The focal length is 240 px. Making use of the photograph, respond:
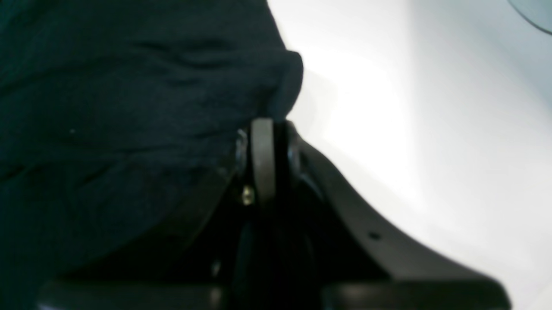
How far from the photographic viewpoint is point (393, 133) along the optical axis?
11.7 cm

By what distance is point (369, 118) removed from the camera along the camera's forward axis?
118mm

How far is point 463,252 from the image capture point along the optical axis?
10.7cm

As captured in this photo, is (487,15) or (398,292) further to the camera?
(487,15)

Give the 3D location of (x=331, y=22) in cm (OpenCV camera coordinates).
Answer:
(3.0, -7.3, 12.8)

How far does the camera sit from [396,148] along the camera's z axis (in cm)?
11.5

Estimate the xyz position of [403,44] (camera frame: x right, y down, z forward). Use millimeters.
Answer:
(68, -59, 125)

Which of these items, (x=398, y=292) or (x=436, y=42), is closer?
(x=398, y=292)

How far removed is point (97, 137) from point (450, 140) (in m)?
0.181

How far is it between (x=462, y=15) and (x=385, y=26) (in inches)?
1.75

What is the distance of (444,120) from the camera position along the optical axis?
118mm

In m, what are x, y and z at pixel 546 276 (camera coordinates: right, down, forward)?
(0.124, 0.055, 0.105)

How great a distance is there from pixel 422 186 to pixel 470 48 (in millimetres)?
81

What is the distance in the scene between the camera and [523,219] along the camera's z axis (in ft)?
0.360

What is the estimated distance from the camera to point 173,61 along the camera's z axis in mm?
129

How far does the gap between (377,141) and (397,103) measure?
0.023 meters

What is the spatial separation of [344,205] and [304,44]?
94mm

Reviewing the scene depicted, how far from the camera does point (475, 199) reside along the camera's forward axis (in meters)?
0.111

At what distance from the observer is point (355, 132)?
4.59 inches

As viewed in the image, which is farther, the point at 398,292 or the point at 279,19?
the point at 279,19

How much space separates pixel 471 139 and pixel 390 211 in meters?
0.056
